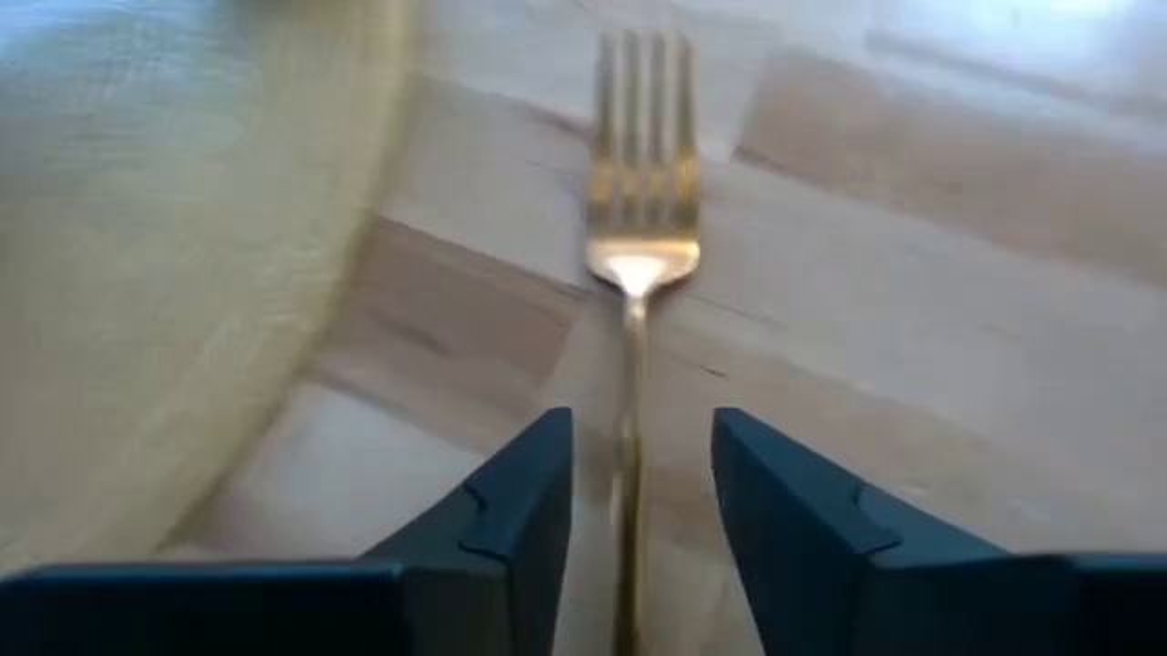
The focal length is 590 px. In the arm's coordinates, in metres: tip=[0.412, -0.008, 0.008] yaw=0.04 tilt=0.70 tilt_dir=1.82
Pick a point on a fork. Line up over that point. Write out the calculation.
Fork: pixel (642, 252)
Spot straight below the gripper: (656, 441)
Gap right in the picture: about -0.002 m
Gap up in the picture: about 0.041 m
Picture right, in the arm's axes = (cos(yaw), sin(yaw)) = (cos(0.04), sin(0.04)) = (0.999, 0.040)
Picture up, in the arm's axes = (-sin(yaw), cos(yaw)) = (-0.040, 0.999)
Move = gap right * picture right + gap up * picture up = -0.002 * (0.999, 0.040) + 0.041 * (-0.040, 0.999) = (-0.004, 0.041) m
Goal = tip + move = (0.412, -0.008) + (-0.004, 0.041) = (0.408, 0.033) m
Distance to move = sqrt((-0.004)^2 + 0.041^2) = 0.041 m
Lined up before the move (within 0.02 m)? 0.041 >= 0.02, so no
